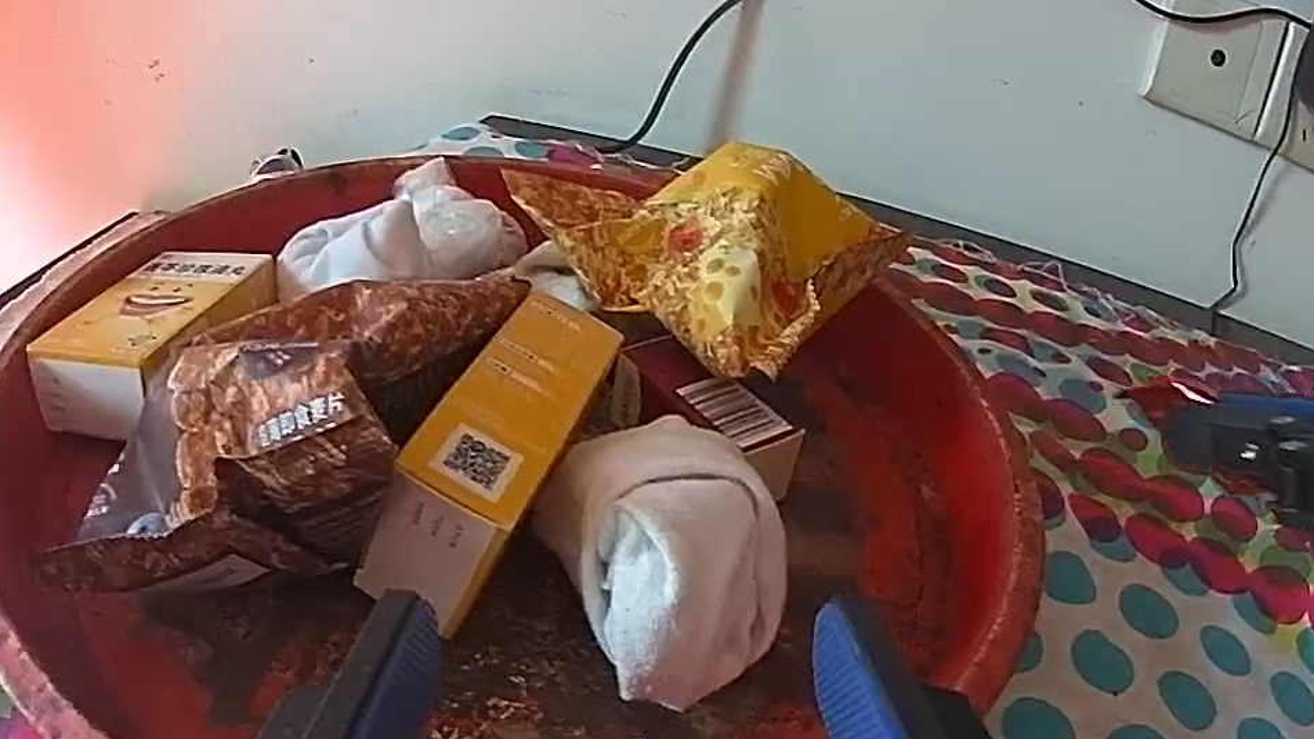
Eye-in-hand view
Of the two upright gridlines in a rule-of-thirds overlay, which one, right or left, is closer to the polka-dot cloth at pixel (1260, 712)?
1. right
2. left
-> 1
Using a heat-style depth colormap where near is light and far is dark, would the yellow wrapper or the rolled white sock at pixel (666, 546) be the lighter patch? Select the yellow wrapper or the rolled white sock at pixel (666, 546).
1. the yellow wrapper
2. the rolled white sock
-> 2
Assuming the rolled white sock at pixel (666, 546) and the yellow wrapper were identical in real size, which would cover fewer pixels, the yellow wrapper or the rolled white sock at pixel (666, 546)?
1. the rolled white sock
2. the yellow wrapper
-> 2
